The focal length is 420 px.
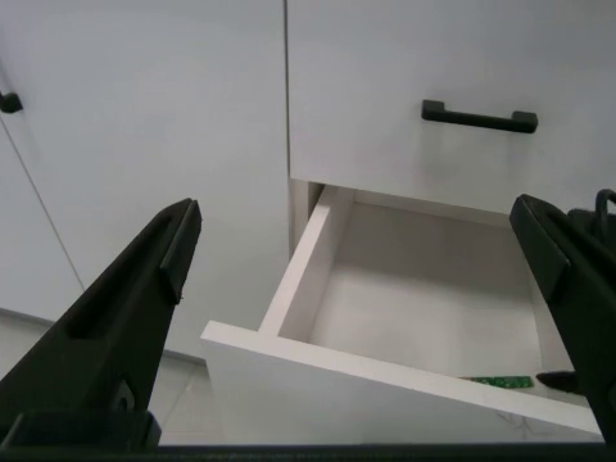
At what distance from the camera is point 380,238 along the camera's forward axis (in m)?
0.649

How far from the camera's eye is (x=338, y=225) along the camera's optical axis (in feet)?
1.880

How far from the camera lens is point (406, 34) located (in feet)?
1.195

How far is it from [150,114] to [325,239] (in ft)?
0.798

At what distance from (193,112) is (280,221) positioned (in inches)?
6.23

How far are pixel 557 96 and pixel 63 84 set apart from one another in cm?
51.5

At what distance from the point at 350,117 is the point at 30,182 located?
47.0 centimetres

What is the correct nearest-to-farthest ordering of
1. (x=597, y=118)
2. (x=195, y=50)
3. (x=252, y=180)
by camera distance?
(x=597, y=118)
(x=195, y=50)
(x=252, y=180)

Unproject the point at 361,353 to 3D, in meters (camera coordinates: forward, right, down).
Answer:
(0.512, 0.065, 0.150)

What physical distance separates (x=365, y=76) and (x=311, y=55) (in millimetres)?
54

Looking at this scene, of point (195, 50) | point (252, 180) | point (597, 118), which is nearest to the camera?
point (597, 118)

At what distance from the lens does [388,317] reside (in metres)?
0.550

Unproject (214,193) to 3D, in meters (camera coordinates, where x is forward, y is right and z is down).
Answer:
(0.525, -0.114, -0.046)

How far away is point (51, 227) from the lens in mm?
651

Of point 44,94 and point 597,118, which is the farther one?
point 44,94

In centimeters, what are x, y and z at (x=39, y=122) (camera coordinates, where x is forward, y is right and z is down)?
(53.7, -33.1, -13.3)

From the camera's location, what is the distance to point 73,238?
65.0 cm

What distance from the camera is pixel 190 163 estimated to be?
508mm

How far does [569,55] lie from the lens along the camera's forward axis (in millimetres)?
342

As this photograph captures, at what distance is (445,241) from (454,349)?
0.612 feet

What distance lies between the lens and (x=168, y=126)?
486 mm

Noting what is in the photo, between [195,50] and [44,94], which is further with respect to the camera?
[44,94]

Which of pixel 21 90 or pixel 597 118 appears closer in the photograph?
pixel 597 118
